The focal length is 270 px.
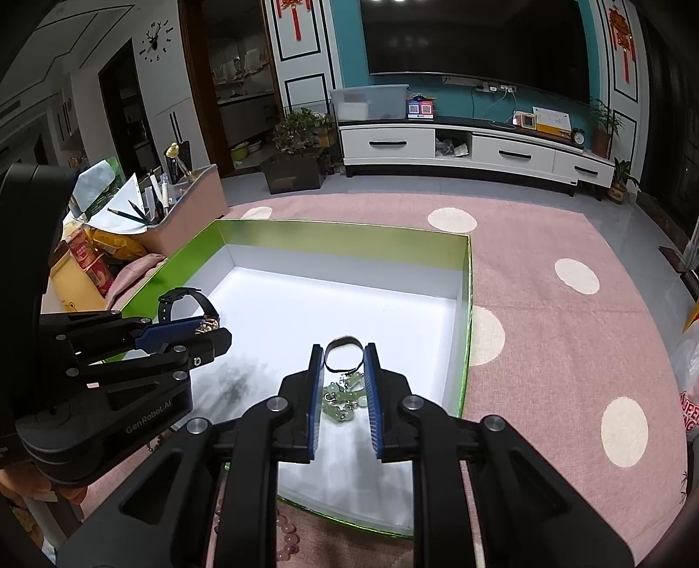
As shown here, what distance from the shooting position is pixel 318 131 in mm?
1701

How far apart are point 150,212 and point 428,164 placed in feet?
5.22

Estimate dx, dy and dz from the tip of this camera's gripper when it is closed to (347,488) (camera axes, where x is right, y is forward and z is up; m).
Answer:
(0.000, 0.006, -0.094)

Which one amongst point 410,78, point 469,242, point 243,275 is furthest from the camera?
point 410,78

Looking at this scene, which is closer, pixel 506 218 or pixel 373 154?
pixel 506 218

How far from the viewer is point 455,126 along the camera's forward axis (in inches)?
52.85

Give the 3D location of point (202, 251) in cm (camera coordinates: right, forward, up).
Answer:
(-16.5, 27.7, 3.7)

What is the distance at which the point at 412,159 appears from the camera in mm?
1556

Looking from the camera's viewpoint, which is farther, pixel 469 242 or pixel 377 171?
pixel 377 171

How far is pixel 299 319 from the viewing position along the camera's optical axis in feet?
0.83

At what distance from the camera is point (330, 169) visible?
181.8 centimetres

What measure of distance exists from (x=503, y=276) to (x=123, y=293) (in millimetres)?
544

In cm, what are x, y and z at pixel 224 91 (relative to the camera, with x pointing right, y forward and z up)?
(-170.0, 278.8, 269.2)

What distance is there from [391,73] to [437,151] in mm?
652

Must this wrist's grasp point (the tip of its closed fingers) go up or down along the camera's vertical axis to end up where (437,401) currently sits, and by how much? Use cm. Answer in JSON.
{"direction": "down", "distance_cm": 4.8}

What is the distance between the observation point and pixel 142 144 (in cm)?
271.9

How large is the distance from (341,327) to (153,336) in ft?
0.52

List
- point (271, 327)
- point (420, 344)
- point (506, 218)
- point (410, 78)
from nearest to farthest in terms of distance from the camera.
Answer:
point (420, 344) < point (271, 327) < point (506, 218) < point (410, 78)

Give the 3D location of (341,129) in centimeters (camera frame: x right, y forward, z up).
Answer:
(-2.5, 151.6, 98.3)

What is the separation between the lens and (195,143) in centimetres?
212.0

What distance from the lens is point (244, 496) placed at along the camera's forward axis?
40 mm

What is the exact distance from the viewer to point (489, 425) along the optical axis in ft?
0.20

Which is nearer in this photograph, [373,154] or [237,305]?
[237,305]

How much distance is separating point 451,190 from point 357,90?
84.9 cm

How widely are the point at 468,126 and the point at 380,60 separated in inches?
29.61

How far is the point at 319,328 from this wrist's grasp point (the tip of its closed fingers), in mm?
116

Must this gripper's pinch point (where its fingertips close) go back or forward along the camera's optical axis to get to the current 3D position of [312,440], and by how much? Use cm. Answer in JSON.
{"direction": "back", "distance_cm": 6.5}
